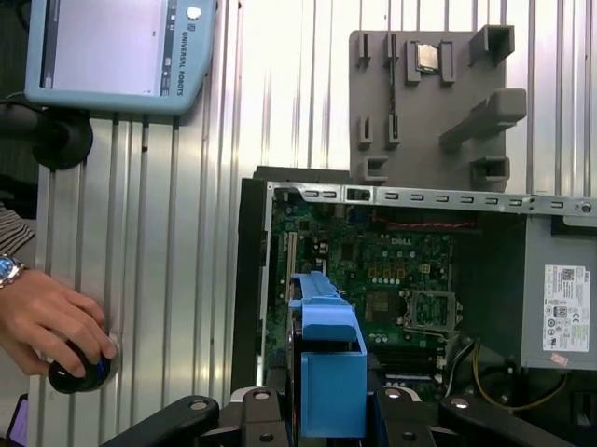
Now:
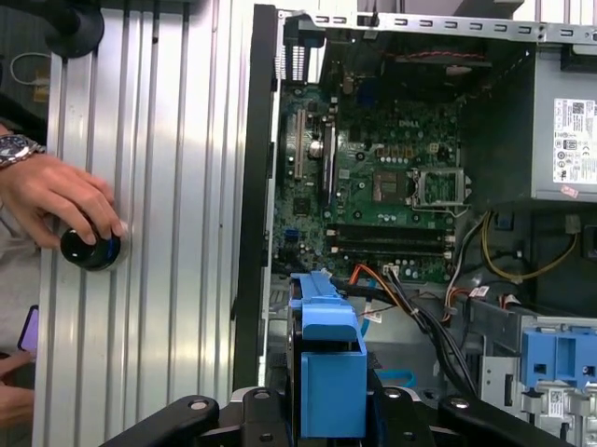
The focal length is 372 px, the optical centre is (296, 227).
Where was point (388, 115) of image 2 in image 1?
[380, 233]
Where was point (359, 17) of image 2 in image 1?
[349, 190]
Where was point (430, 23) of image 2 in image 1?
[421, 197]
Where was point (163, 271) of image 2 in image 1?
[154, 386]
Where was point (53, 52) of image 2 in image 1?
[41, 164]
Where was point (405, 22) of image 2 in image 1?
[396, 196]
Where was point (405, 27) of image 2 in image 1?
[396, 201]
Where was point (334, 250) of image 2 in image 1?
hidden
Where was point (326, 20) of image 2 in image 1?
[316, 194]
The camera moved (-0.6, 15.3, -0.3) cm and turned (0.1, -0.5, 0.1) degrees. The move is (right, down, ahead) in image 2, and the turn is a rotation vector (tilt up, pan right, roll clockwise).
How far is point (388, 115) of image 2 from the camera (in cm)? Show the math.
In image 1: (380, 233)
Lens distortion: small
With the camera's turn undone = (380, 233) rotated by (-0.1, 0.5, -0.1) degrees = (383, 234)
Parallax in y = 234 - 115 = 119 px
Pixels from centre = 234 - 227 = 7 px
Depth = (focal length * move down - pixels from centre * move ahead) / parallax = (372 * 15.3 - 7 * (-0.3)) / 119 = (5691.6 - (-2.1)) / 119 = 5693.7 / 119 = 47.8 cm
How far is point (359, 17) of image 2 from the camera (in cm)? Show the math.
In image 1: (349, 190)
Lens distortion: small
With the camera's turn undone = (349, 190) rotated by (-0.1, 0.5, -0.1) degrees = (352, 191)
Parallax in y = 191 - 17 = 174 px
Pixels from centre = 191 - 227 = -36 px
Depth = (focal length * move down - pixels from centre * move ahead) / parallax = (372 * 15.3 - (-36) * (-0.3)) / 174 = (5691.6 - 10.8) / 174 = 5680.8 / 174 = 32.6 cm
